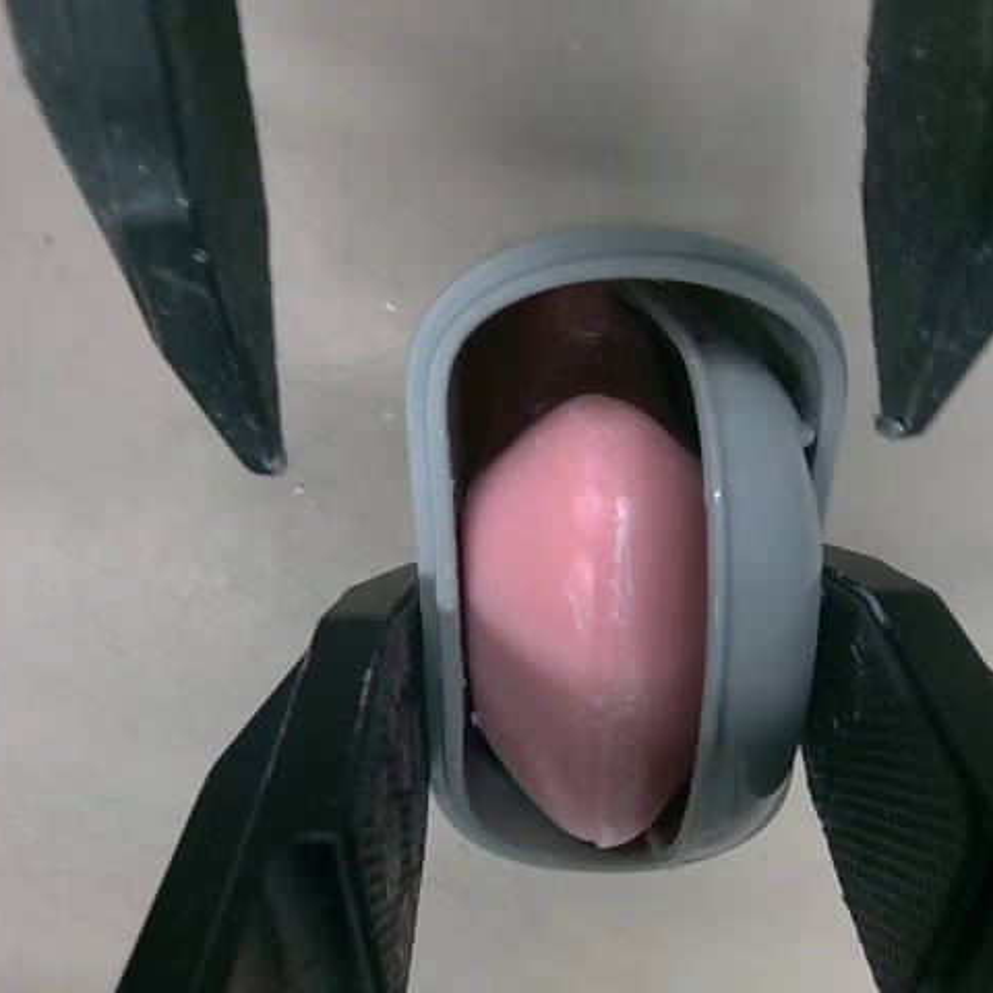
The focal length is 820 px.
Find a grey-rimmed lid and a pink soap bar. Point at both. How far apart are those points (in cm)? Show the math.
Grey-rimmed lid: pixel (758, 342), depth ≈ 8.1 cm
Pink soap bar: pixel (584, 522), depth ≈ 6.9 cm
Difference across the image ≈ 2.5 cm
Depth difference = 8.1 - 6.9 = 1.2 cm
Distance = √(difference across the image² + depth difference²) = √(2.5² + 1.2²) = 2.8 cm
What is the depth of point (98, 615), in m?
0.15
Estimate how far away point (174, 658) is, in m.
0.15
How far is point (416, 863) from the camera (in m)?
0.08
